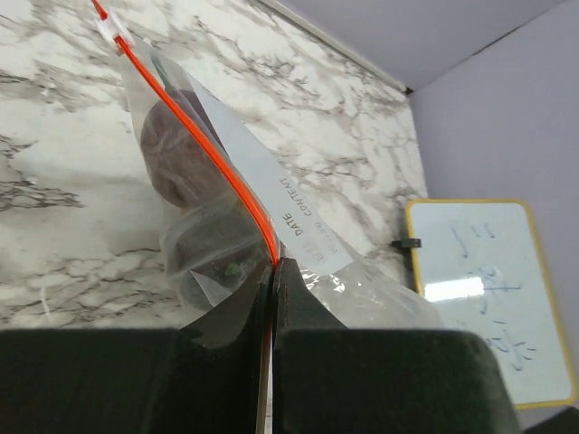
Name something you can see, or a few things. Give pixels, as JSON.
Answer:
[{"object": "dark maroon round fruit", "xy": [172, 154]}]

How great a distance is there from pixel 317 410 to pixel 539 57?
752 mm

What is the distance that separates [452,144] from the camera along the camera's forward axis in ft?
2.25

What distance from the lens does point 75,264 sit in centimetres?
26.2

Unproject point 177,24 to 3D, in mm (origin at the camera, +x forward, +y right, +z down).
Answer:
(386, -126, -216)

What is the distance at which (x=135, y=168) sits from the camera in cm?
31.1

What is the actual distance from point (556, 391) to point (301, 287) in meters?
0.56

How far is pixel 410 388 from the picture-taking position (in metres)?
0.03

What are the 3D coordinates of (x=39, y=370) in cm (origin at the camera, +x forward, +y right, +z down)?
(3.1, -2.2, 1.3)

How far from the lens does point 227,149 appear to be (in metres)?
0.17

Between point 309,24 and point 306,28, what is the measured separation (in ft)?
0.04

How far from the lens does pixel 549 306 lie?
52.2cm

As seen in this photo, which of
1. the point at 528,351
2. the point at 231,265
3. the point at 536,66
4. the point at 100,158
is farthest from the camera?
the point at 536,66

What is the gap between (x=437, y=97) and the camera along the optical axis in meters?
0.73

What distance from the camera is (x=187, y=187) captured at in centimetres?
18.4

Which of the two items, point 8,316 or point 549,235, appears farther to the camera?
point 549,235

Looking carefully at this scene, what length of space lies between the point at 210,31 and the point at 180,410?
0.46 metres

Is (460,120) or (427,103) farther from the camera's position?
(427,103)
